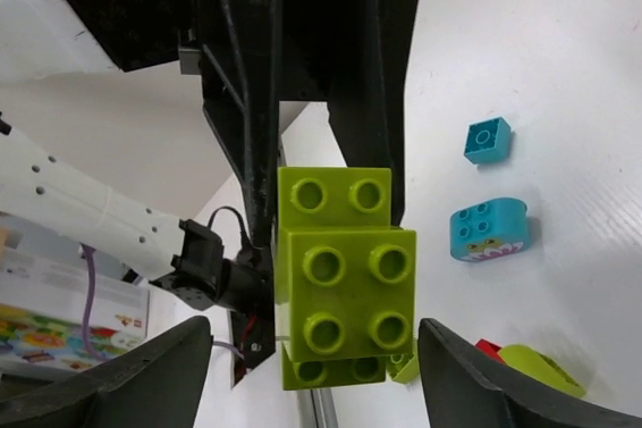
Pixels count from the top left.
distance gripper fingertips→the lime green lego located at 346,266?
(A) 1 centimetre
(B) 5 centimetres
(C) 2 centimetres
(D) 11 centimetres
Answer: B
